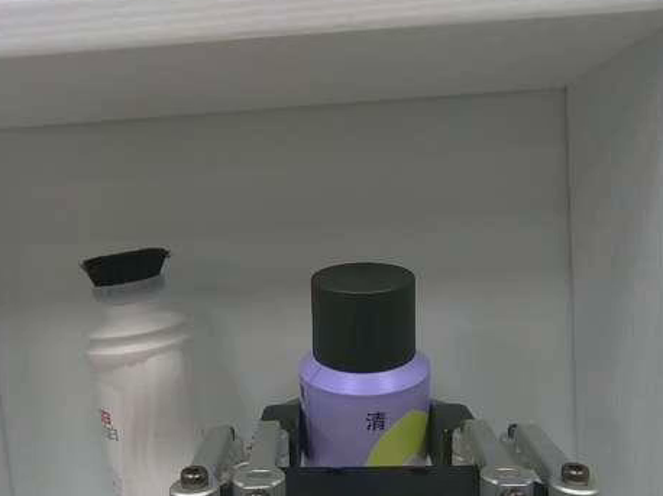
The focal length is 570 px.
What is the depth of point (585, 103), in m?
0.229
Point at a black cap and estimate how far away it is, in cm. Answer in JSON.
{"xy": [364, 301], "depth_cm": 18.3}
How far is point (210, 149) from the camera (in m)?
0.253
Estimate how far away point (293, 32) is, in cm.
15.7
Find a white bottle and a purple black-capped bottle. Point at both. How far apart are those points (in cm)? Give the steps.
White bottle: at (135, 350), depth ≈ 20.3 cm
Purple black-capped bottle: at (364, 373), depth ≈ 18.9 cm
Gap in the image plane ≈ 8.1 cm
Depth gap = 20.3 - 18.9 = 1.4 cm
Total distance = √(gap in the image plane² + depth gap²) = √(8.1² + 1.4²) = 8.2 cm
